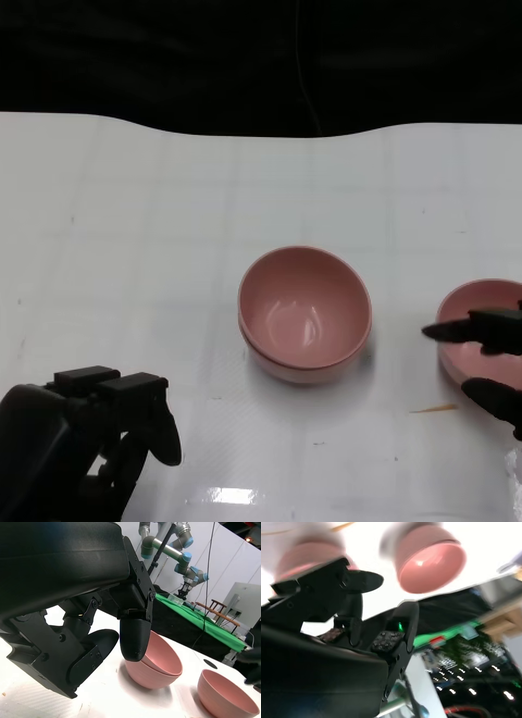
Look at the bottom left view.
The distance from the camera to the green-covered bench at x=191, y=613 is 1.078m.
Taking the single bowl at x=226, y=693 as the reference, the surface at x=229, y=542 is farther away by 1.618m.
The estimated distance from the green-covered bench at x=191, y=613 to the single bowl at x=226, y=693 is 0.754m.
The z-distance from the camera to the surface at x=90, y=550 is 0.068m.
